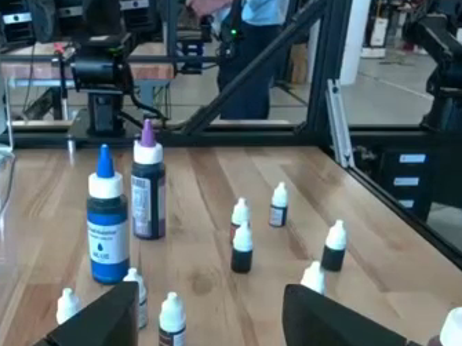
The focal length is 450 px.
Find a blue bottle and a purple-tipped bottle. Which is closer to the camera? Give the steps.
Blue bottle: pixel (106, 203), depth ~ 36.1 cm
Purple-tipped bottle: pixel (149, 170), depth ~ 43.5 cm
Depths: 36.1 < 43.5
Answer: blue bottle
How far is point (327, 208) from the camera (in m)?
0.53
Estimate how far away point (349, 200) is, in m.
0.56
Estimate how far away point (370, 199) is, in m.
0.56
